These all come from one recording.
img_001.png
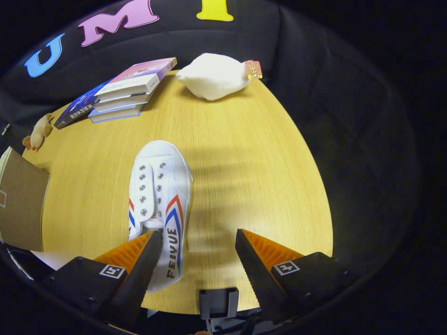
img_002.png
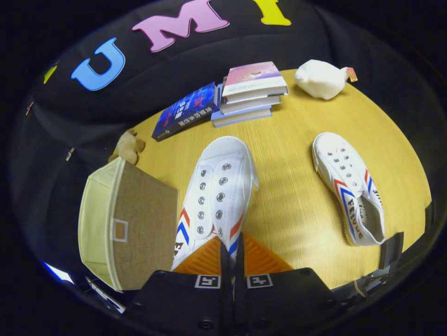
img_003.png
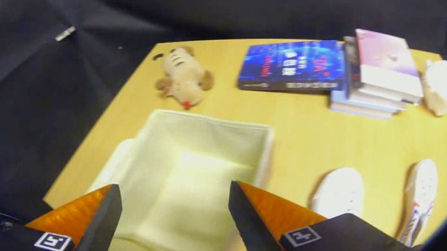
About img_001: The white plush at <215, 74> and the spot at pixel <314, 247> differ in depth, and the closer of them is the spot at pixel <314, 247>.
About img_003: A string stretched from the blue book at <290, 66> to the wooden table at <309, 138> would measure 20.8 centimeters.
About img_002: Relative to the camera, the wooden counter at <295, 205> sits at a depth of 23.6 centimeters.
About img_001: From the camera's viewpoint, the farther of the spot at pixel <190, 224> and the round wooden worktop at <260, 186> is the round wooden worktop at <260, 186>.
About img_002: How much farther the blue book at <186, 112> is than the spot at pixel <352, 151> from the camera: 23.2 centimeters.
